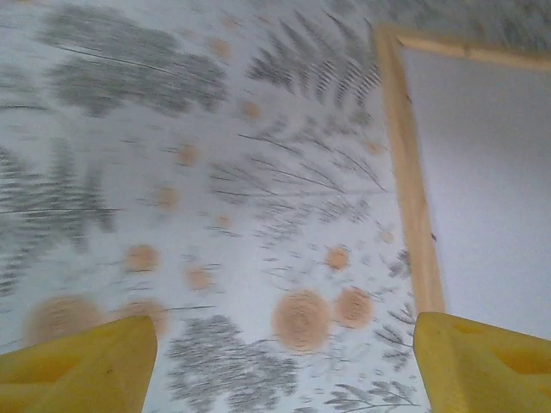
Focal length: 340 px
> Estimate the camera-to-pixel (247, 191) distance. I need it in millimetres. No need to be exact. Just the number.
246
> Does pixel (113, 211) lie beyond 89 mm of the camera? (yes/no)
yes
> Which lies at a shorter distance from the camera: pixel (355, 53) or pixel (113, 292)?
pixel (113, 292)
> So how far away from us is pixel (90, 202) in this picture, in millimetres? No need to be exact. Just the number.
213
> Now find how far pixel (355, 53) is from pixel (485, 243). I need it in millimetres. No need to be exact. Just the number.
209
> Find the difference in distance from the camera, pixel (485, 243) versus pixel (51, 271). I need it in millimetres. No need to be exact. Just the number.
102
